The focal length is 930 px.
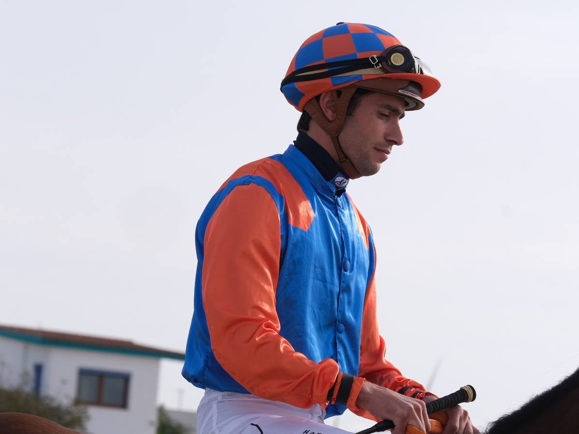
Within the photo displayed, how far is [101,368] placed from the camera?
95.4ft

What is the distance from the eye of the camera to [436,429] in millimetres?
3302

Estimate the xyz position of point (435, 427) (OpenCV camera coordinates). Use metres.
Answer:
(0.52, 0.75, 3.30)

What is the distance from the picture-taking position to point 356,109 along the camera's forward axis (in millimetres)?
3626

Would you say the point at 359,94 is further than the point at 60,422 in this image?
No

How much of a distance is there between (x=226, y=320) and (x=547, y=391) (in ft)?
3.55

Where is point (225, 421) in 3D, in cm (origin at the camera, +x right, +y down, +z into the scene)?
(-22, 72, 323)

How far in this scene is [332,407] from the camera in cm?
360

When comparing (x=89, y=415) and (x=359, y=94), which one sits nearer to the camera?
(x=359, y=94)

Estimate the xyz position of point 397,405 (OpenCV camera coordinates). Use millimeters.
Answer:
(353, 616, 3019)

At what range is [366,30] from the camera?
12.2 ft

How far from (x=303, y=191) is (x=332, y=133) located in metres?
0.28

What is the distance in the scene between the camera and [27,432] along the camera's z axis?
147 inches

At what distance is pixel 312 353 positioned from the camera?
11.1 ft

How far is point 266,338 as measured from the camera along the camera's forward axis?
10.0ft

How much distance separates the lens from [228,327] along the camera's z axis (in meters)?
3.14

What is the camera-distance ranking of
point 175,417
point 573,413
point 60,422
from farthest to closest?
point 175,417 > point 60,422 > point 573,413

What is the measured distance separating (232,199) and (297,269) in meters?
0.35

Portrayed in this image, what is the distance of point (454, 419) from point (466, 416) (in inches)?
4.1

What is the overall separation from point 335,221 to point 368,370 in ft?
2.35

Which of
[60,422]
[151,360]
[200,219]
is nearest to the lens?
[200,219]

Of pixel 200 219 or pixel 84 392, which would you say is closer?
pixel 200 219

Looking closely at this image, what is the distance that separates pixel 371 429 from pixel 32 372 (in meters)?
27.3
